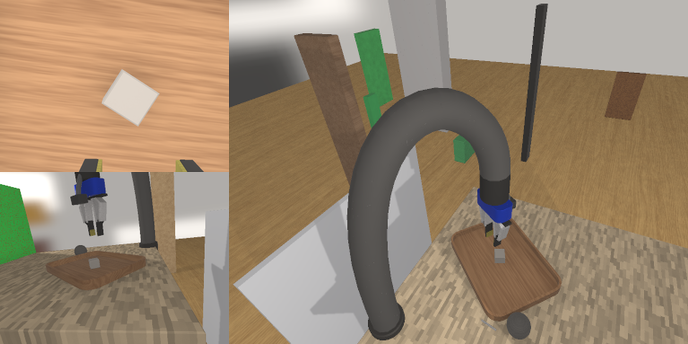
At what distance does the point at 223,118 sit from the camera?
197 millimetres

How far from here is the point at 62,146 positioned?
198 millimetres

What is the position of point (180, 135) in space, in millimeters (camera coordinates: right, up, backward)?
(59, -44, -198)

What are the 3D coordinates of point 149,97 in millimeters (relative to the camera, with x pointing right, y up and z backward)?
(27, -9, -167)

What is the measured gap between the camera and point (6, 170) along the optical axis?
0.20 metres

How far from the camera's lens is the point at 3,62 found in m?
0.19

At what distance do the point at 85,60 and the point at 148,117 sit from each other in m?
0.07

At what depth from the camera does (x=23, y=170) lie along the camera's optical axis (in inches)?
7.88

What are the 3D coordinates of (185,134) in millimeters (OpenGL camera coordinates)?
(63, -43, -198)

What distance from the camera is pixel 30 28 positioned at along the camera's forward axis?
18.8 centimetres

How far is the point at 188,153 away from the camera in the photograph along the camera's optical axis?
200mm

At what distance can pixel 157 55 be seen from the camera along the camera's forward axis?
7.51 inches

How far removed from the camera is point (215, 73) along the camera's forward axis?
0.19 m
